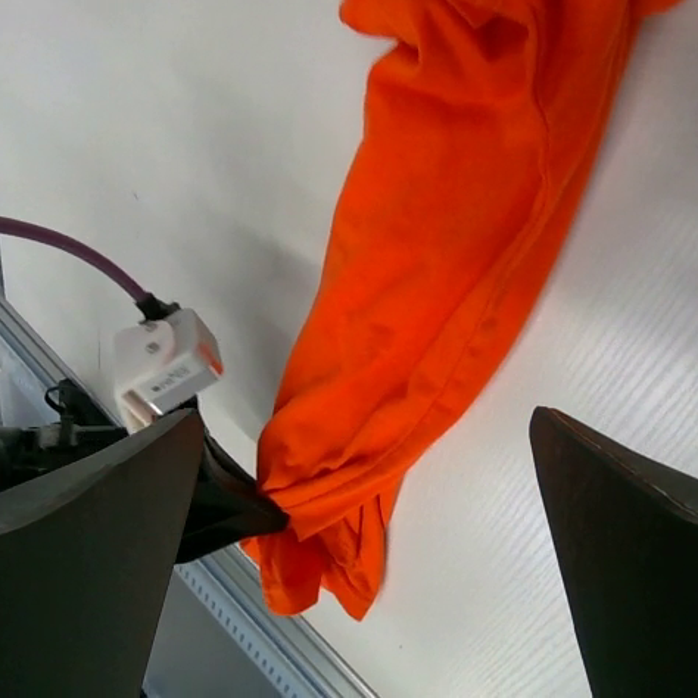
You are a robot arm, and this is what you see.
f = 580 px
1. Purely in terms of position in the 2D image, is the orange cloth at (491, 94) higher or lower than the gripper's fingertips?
higher
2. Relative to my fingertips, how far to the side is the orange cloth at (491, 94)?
0.048 m right
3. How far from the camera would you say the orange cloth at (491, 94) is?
0.221 m
